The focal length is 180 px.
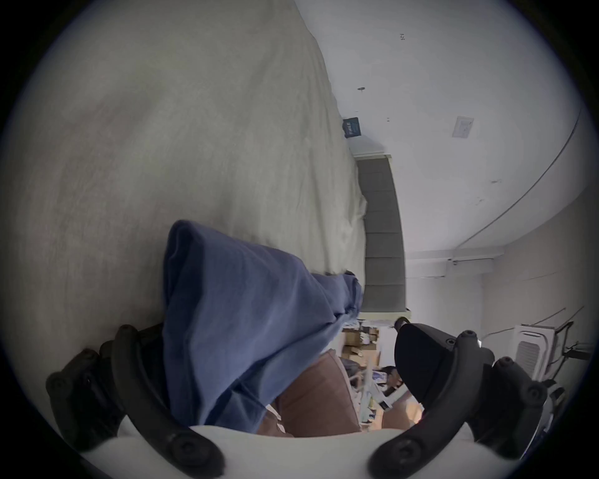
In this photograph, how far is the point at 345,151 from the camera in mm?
819

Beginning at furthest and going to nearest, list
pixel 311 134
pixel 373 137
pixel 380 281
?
pixel 373 137
pixel 380 281
pixel 311 134

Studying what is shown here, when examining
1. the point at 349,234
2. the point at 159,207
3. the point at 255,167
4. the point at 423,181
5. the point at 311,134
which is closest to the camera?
the point at 159,207

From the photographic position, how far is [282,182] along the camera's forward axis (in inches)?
7.76

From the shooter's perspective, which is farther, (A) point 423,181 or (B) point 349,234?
(A) point 423,181

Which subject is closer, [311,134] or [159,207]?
[159,207]

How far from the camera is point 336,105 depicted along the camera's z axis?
80.6cm

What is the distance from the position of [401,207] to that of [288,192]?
7.711 ft

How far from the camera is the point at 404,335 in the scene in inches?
11.75

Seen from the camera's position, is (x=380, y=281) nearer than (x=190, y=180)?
No

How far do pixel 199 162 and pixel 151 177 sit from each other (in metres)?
0.035

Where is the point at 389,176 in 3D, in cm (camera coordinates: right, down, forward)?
(65.6, -46.5, 114.1)

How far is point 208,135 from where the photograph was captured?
0.097m

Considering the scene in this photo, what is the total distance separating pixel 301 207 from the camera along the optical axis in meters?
0.247

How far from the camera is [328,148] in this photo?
0.441 metres

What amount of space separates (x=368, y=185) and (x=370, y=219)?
27.3 cm

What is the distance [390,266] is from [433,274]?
16.213ft

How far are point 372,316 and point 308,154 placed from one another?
96.2 centimetres

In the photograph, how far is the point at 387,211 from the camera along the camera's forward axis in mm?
1066

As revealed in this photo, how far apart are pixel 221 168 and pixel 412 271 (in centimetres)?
580.0

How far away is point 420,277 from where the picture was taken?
14.567 feet

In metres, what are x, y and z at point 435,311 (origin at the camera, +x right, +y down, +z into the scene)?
(4.005, 2.119, 3.963)

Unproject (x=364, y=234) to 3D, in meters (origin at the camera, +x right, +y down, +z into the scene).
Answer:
(0.397, -0.038, 1.044)
